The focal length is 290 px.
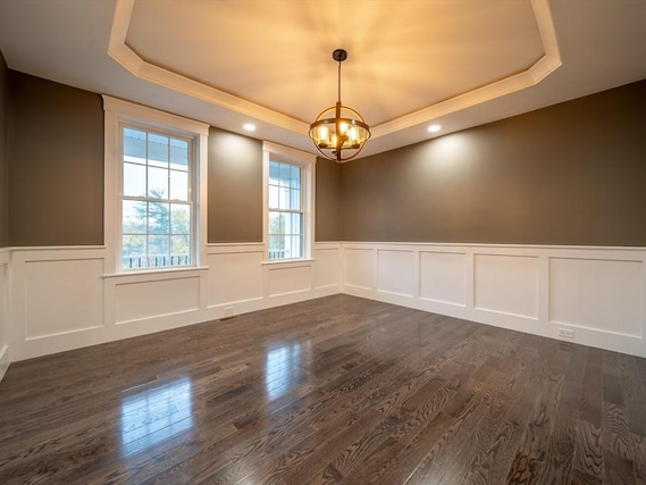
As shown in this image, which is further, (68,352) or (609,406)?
(68,352)

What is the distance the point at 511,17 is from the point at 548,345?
2.96 metres

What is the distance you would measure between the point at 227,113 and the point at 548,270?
407 cm

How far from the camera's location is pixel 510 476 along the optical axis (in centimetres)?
133

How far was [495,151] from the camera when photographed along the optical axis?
11.5 feet

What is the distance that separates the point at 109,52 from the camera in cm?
236

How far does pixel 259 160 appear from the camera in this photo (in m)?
4.28

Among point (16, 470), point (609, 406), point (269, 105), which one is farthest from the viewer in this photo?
point (269, 105)

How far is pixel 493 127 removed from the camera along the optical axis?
3525 mm

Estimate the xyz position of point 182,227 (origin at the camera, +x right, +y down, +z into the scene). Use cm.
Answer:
(-179, -19, 370)

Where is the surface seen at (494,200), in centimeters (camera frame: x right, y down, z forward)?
(215, -53, 353)

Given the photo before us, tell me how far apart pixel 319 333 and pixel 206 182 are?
237 centimetres

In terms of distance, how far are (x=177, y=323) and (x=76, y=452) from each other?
2061 millimetres

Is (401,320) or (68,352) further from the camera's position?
(401,320)

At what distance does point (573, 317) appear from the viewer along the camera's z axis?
294cm

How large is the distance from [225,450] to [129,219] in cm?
278

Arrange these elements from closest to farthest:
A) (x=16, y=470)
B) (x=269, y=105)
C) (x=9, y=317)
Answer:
(x=16, y=470) → (x=9, y=317) → (x=269, y=105)

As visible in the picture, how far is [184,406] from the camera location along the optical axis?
1911mm

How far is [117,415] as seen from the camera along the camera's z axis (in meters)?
1.82

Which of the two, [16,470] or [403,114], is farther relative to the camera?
[403,114]

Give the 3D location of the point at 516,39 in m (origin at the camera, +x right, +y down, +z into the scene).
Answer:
(1.56, -1.64, 2.27)

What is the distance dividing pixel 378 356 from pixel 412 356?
0.32 meters

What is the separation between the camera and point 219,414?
5.98 ft
